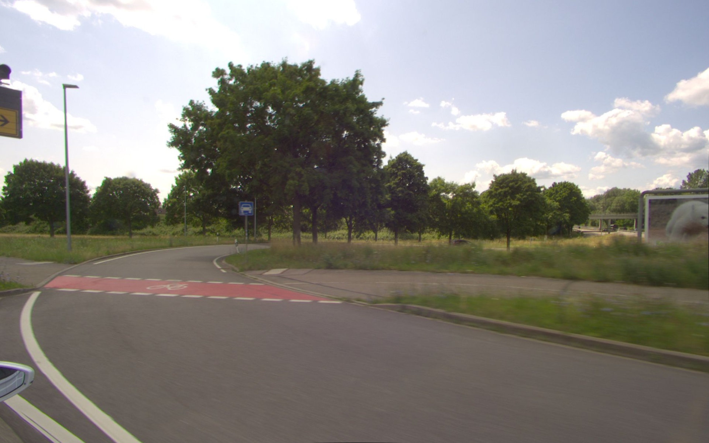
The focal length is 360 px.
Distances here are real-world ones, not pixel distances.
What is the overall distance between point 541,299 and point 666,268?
4.11m

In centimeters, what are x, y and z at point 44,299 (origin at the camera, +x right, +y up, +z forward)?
(-682, -152, 798)

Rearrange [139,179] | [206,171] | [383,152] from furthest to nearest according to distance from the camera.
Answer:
[139,179] → [383,152] → [206,171]

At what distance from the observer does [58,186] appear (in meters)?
56.3

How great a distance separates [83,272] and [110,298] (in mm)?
6155

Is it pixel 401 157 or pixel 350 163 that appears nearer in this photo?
pixel 350 163

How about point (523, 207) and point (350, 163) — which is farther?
point (523, 207)

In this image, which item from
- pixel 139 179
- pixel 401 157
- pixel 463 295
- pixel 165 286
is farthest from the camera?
pixel 139 179

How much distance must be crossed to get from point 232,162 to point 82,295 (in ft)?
42.0

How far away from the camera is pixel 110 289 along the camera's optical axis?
9.60 m

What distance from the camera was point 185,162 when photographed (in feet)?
82.6

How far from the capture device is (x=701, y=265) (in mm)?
8396

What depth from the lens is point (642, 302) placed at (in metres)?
5.47

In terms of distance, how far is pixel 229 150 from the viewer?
23322 mm

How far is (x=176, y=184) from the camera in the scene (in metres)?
63.7

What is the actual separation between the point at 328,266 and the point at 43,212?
205 feet

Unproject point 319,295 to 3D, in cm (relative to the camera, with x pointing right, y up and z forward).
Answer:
(-95, -171, 959)

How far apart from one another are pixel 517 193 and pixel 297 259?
162ft

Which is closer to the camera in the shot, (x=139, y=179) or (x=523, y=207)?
(x=523, y=207)

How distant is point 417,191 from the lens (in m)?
52.1

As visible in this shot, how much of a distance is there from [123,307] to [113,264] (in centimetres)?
1076

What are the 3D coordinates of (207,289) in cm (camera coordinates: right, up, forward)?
(-416, -166, 1023)

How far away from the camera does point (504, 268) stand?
12.0m
